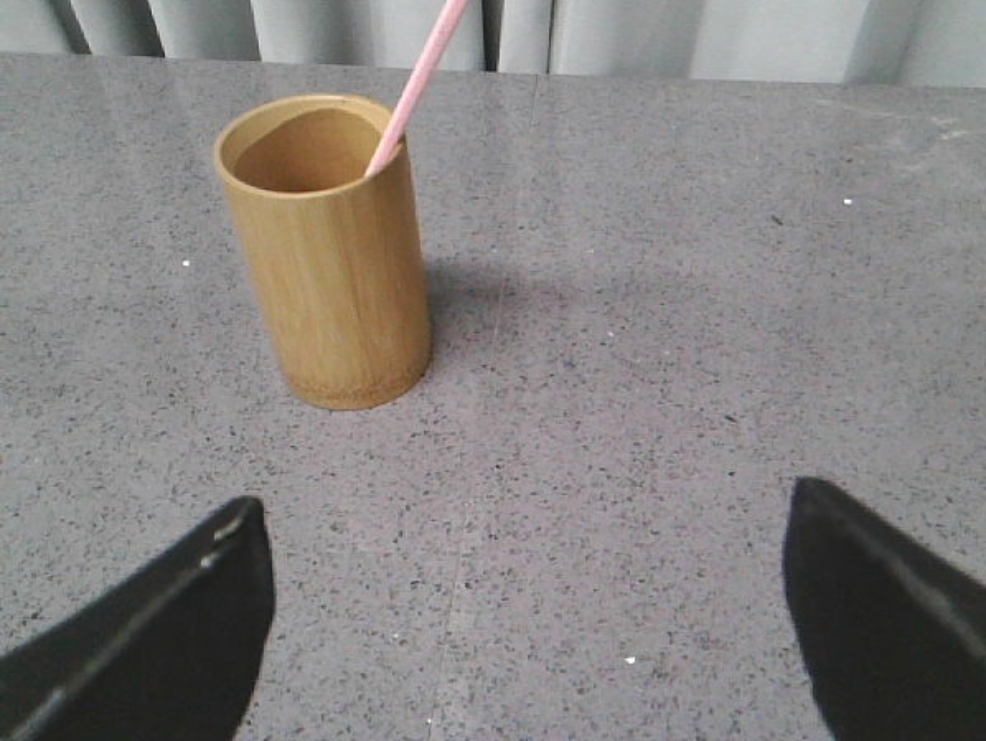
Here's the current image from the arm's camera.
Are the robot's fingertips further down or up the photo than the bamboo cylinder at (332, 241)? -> The robot's fingertips are further down in the photo.
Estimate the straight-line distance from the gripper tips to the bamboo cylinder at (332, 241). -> Straight-line range from the fingertips to the bamboo cylinder at (332, 241): 9 in.
